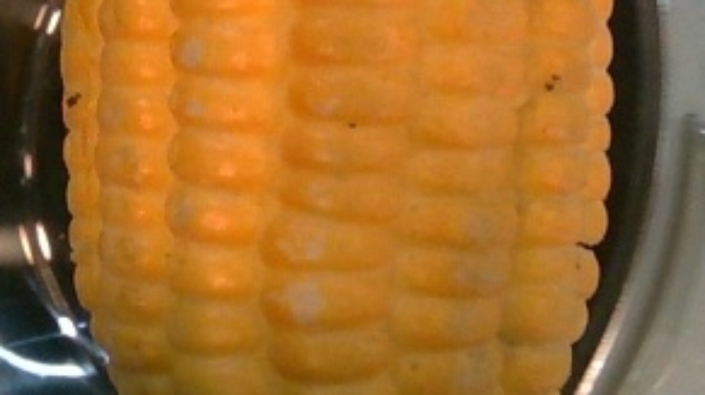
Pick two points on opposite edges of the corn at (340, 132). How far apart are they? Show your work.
Real span ~ 4.1 cm
Edge pixels: (69, 132), (606, 132)
Apparent span = 606 - 69 = 537 px
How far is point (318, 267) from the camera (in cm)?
6.7
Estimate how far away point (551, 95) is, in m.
0.071
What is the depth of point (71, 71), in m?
0.075
